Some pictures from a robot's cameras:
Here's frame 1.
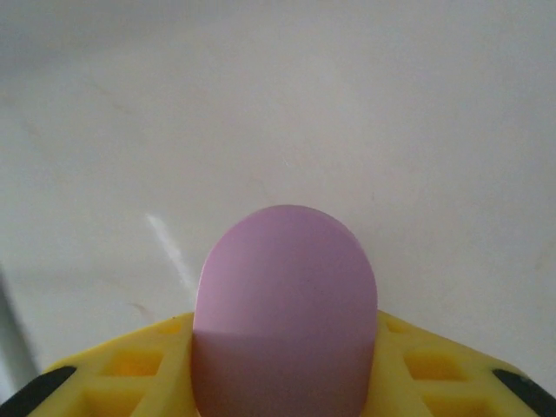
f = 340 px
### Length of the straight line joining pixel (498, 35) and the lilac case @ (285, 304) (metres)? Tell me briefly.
Estimated: 0.171 m.

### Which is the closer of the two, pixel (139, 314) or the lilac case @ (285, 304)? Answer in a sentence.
The nearer one is the lilac case @ (285, 304).

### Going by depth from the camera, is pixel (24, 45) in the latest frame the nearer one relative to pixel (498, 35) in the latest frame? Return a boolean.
False

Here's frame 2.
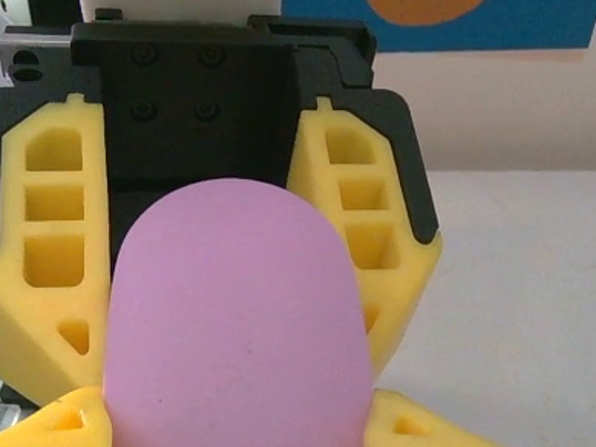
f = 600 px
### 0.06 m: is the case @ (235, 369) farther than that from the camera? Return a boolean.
True

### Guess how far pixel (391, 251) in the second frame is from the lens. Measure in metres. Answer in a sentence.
Pixel (391, 251) in the second frame sits about 0.123 m away.

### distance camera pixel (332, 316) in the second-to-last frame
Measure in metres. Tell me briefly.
Somewhere near 0.074 m.

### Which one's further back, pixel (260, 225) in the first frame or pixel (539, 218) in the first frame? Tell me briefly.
Pixel (539, 218) in the first frame, by depth.

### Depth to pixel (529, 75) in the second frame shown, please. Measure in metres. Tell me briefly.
Approximately 0.738 m.

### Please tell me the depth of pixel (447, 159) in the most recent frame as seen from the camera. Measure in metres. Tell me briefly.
0.799 m.

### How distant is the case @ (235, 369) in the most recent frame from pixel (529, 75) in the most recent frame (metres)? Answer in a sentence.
The distance is about 0.736 m.

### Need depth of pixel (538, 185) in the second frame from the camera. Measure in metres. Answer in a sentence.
I'd estimate 0.717 m.

